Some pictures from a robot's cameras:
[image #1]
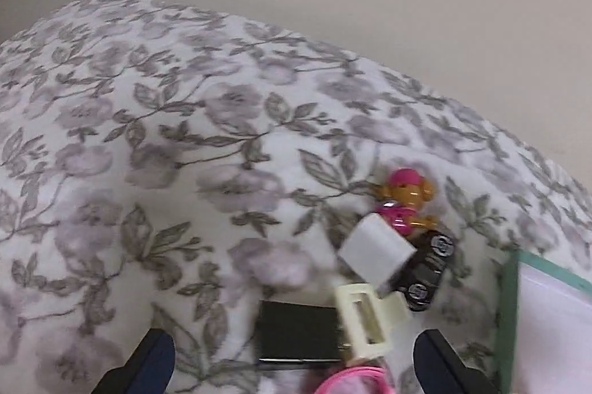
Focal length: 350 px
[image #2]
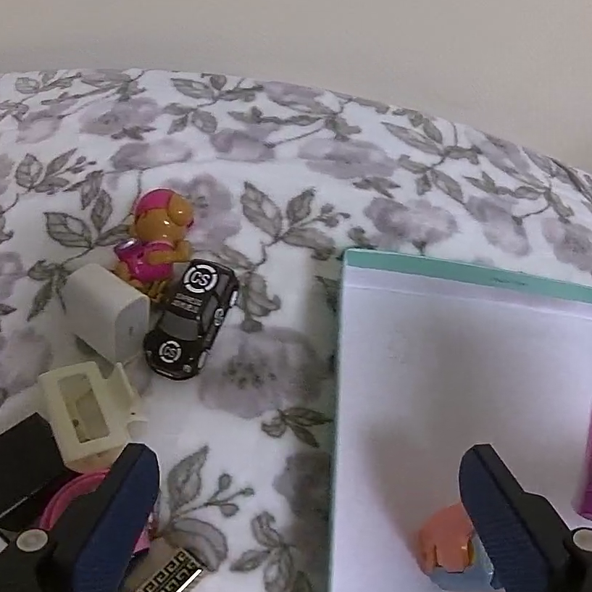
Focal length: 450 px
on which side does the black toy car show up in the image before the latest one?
Right.
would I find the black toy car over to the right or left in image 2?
Left.
